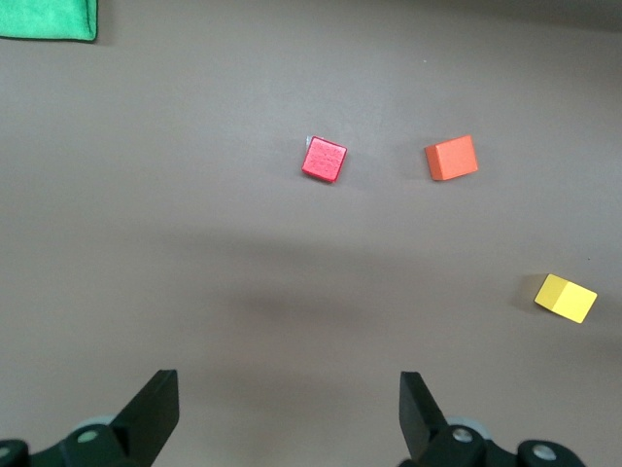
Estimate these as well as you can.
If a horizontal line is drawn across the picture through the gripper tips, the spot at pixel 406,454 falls below it.
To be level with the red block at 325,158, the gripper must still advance 35.7 centimeters.
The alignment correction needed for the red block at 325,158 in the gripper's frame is 2.5 centimeters to the right and 13.9 centimeters up.
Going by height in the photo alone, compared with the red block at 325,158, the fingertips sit lower.
